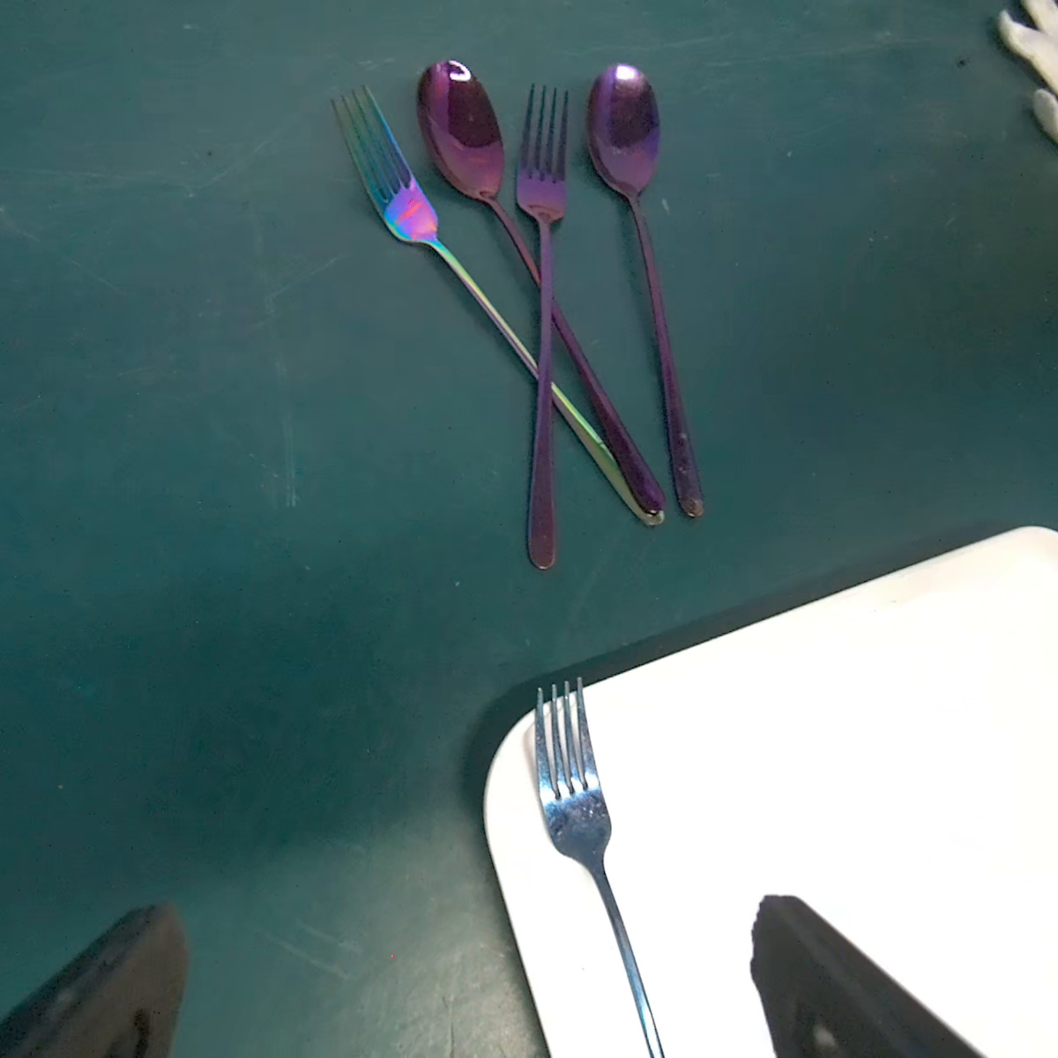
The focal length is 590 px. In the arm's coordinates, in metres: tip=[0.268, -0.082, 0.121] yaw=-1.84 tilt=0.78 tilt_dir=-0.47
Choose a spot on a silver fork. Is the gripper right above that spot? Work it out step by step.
Silver fork: at (570, 791)
Where the gripper would land: (410, 800)
Error right in the picture ≈ 0.055 m
Error up in the picture ≈ 0.002 m
Picture right, in the arm's axes = (cos(yaw), sin(yaw)) = (cos(-1.84), sin(-1.84)) = (-0.266, -0.964)
Picture up, in the arm's axes = (-sin(yaw), cos(yaw)) = (0.964, -0.266)
Move = error right · picture right + error up · picture up = 0.055 · (-0.266, -0.964) + 0.002 · (0.964, -0.266) = (-0.013, -0.054) m
New position = tip + move = (0.268, -0.082) + (-0.013, -0.054) = (0.255, -0.136) m
Length of the move = √((-0.013)² + (-0.054)²) = 0.056 m
Lined up (within 0.02 m)? 0.056 ≥ 0.02, so no
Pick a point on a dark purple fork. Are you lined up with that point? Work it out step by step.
Dark purple fork: at (541, 178)
Where the gripper would land: (410, 800)
Error right in the picture ≈ 0.053 m
Error up in the picture ≈ 0.247 m
Picture right, in the arm's axes = (cos(yaw), sin(yaw)) = (cos(-1.84), sin(-1.84)) = (-0.266, -0.964)
Picture up, in the arm's axes = (-sin(yaw), cos(yaw)) = (0.964, -0.266)
Move = error right · picture right + error up · picture up = 0.053 · (-0.266, -0.964) + 0.247 · (0.964, -0.266) = (0.224, -0.117) m
New position = tip + move = (0.268, -0.082) + (0.224, -0.117) = (0.492, -0.199) m
Length of the move = √(0.224² + (-0.117)²) = 0.253 m
Lined up (within 0.02 m)? 0.253 ≥ 0.02, so no
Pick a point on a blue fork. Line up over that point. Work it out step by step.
Blue fork: at (394, 192)
Where the gripper would land: (410, 800)
Error right in the picture ≈ -0.014 m
Error up in the picture ≈ 0.230 m
Picture right, in the arm's axes = (cos(yaw), sin(yaw)) = (cos(-1.84), sin(-1.84)) = (-0.266, -0.964)
Picture up, in the arm's axes = (-sin(yaw), cos(yaw)) = (0.964, -0.266)
Move = error right · picture right + error up · picture up = -0.014 · (-0.266, -0.964) + 0.230 · (0.964, -0.266) = (0.225, -0.048) m
New position = tip + move = (0.268, -0.082) + (0.225, -0.048) = (0.493, -0.130) m
Length of the move = √(0.225² + (-0.048)²) = 0.230 m
Lined up before the move (within 0.02 m)? 0.230 ≥ 0.02, so no
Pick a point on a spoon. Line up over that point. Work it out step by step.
Spoon: at (623, 122)
Where the gripper would land: (410, 800)
Error right in the picture ≈ 0.091 m
Error up in the picture ≈ 0.275 m
Picture right, in the arm's axes = (cos(yaw), sin(yaw)) = (cos(-1.84), sin(-1.84)) = (-0.266, -0.964)
Picture up, in the arm's axes = (-sin(yaw), cos(yaw)) = (0.964, -0.266)
Move = error right · picture right + error up · picture up = 0.091 · (-0.266, -0.964) + 0.275 · (0.964, -0.266) = (0.241, -0.161) m
New position = tip + move = (0.268, -0.082) + (0.241, -0.161) = (0.509, -0.243) m
Length of the move = √(0.241² + (-0.161)²) = 0.290 m
Lined up before the move (within 0.02 m)? 0.290 ≥ 0.02, so no
